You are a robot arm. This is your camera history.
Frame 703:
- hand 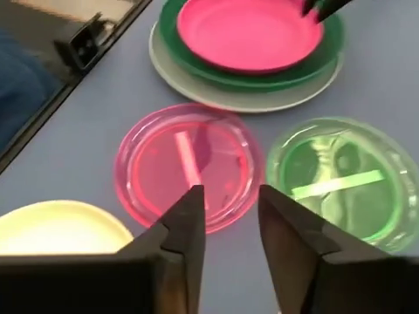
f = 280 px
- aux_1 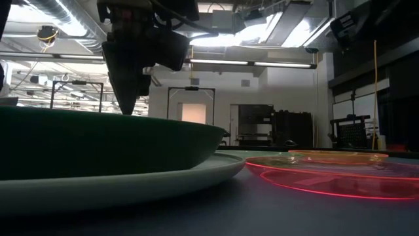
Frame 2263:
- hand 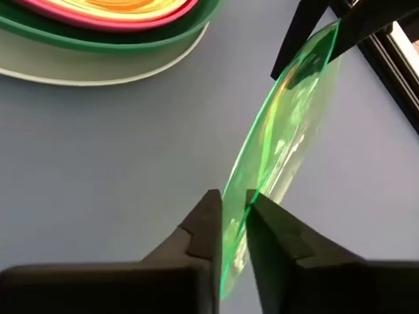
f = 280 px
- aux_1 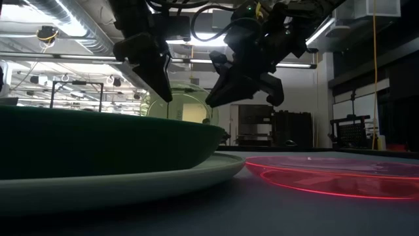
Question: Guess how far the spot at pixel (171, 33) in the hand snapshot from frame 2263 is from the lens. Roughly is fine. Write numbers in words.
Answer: twenty centimetres

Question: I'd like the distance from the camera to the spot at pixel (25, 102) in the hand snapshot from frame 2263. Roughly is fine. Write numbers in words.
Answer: seventeen centimetres

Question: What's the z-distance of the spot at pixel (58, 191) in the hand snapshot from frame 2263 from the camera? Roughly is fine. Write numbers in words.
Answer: seventeen centimetres

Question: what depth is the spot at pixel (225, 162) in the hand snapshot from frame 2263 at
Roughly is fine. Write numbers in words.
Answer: twenty-four centimetres

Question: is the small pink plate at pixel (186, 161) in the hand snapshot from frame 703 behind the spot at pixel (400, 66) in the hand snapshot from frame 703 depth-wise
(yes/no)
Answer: no

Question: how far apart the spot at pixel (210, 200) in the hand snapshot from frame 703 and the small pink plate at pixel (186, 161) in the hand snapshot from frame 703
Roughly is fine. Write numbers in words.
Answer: five centimetres

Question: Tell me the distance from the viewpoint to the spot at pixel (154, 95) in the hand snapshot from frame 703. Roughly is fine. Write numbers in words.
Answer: thirty-seven centimetres

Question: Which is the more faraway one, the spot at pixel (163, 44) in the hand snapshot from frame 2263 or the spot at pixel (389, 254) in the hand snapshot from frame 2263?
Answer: the spot at pixel (389, 254) in the hand snapshot from frame 2263

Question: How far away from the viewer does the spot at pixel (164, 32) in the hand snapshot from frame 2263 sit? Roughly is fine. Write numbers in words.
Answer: twenty centimetres

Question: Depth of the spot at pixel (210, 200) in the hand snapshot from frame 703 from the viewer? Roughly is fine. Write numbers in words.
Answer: twenty-nine centimetres

